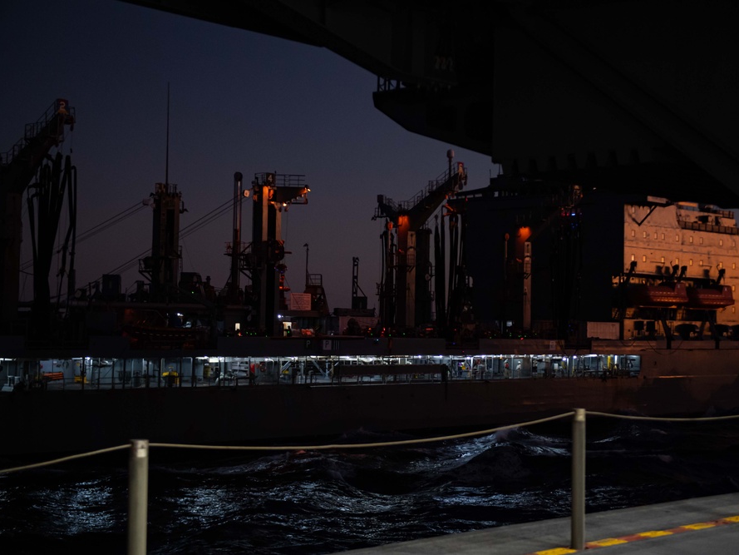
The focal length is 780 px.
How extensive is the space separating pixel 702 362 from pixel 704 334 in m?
9.70

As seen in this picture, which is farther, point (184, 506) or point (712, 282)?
point (712, 282)

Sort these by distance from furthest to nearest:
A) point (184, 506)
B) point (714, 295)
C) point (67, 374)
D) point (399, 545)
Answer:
point (714, 295), point (67, 374), point (184, 506), point (399, 545)

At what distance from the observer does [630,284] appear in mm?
46591

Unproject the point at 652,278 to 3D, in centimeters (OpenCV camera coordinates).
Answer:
(1747, 5, 4794)

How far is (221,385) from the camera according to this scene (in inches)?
1083

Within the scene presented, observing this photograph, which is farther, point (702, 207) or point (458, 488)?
point (702, 207)

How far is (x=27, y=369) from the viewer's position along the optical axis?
24.8 metres

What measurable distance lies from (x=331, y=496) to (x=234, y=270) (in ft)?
82.4

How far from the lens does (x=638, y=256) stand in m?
47.6

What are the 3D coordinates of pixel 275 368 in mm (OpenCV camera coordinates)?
(-3579, 3452, 29758)

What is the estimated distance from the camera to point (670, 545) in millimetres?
4751

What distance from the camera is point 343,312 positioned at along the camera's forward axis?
168ft

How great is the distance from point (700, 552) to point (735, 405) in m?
40.2

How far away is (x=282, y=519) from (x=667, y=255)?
39.0 metres

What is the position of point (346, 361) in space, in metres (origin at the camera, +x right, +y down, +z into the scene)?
(-0.95, 3.43, 31.88)

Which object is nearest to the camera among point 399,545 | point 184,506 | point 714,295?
point 399,545

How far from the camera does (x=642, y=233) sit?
4789 centimetres

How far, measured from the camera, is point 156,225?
4154 centimetres

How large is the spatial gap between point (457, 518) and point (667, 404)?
87.8 feet

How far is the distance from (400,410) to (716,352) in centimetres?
2035

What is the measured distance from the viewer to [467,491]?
18843 mm

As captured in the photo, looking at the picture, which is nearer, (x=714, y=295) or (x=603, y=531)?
(x=603, y=531)
